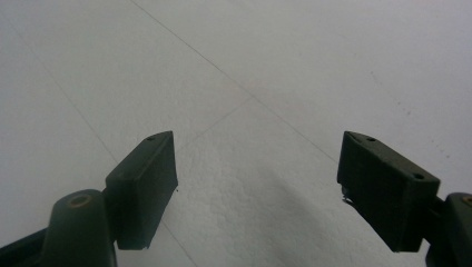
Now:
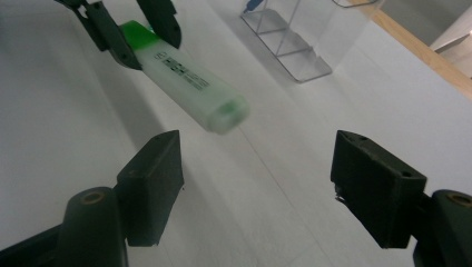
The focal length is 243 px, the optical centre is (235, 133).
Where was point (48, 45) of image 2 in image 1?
out of view
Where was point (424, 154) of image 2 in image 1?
[364, 13]
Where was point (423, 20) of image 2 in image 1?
out of view
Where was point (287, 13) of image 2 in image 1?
out of view
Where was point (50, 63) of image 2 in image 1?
out of view
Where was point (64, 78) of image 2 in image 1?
out of view
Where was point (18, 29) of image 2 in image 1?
out of view
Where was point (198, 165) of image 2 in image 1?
[121, 60]
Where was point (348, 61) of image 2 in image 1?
out of view
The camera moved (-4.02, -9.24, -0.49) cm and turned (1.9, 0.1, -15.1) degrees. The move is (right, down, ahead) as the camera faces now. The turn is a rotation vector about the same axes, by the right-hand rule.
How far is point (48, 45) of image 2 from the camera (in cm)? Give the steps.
Match in image 1: out of view, so can't triangulate
Depth ≈ 21.6 cm
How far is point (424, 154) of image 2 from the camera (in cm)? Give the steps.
Match in image 1: (364, 13)
Lens distortion: small
Corrected for the turn = (364, 13) rotated by (-1.9, -0.1, 15.1) degrees = (387, 60)
Parallax in y = 60 − 154 = -94 px
Pixels from centre = 60 − 133 = -73 px
Depth = (focal length × move down − pixels from centre × move ahead) ÷ parallax = (243 × (-9.24) − (-73) × (-0.49)) ÷ (-94) = (-2245.32 − 35.77) ÷ (-94) = -2281.09 ÷ (-94) = 24.3 cm
